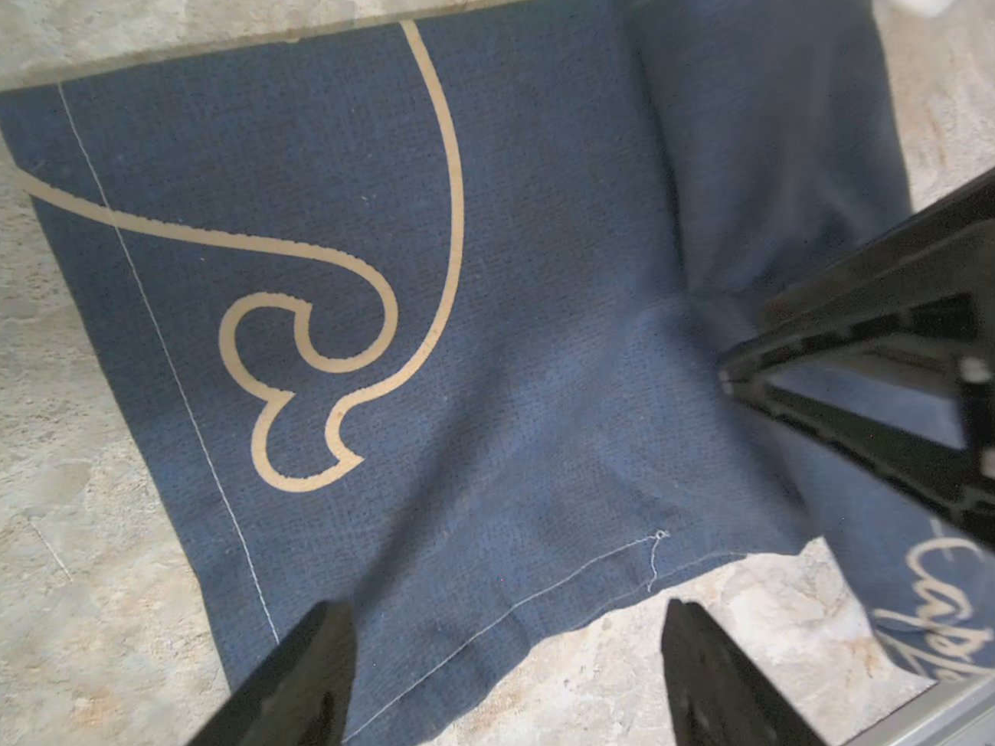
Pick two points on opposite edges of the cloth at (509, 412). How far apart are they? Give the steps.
Physical span ≈ 21.9 cm
Edges: (425, 19), (557, 632)
Span in the image = √((557 - 425)² + (632 - 19)²) = 627 px
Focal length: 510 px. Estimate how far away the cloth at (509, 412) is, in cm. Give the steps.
Distance = focal length × physical span / span in the image = 510 × 21.9 / 627 = 17.8 cm
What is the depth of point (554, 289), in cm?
19.0
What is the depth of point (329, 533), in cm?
18.1
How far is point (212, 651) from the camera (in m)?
0.17
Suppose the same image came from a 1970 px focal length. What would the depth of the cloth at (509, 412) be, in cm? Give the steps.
Distance = focal length × physical span / span in the image = 1970 × 21.9 / 627 = 68.8 cm
